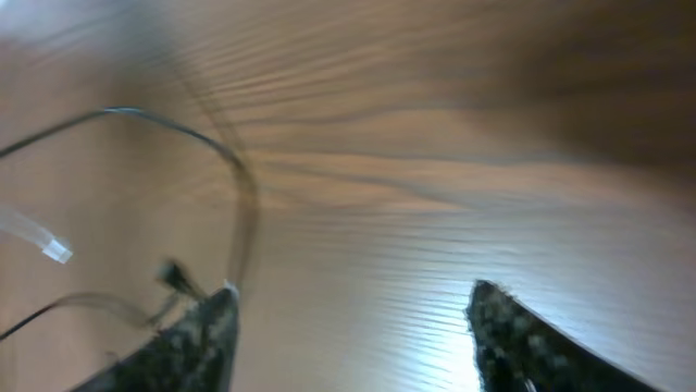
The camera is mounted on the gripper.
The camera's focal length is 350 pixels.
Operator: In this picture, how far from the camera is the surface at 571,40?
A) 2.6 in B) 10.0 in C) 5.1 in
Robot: C)
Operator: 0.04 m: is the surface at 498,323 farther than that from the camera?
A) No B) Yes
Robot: B)
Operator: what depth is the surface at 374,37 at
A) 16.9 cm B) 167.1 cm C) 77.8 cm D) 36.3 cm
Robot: A)
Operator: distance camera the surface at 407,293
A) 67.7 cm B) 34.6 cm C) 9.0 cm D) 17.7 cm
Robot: D)
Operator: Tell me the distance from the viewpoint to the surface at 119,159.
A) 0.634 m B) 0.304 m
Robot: B)
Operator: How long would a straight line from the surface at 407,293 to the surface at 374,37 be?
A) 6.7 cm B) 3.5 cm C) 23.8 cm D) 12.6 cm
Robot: D)
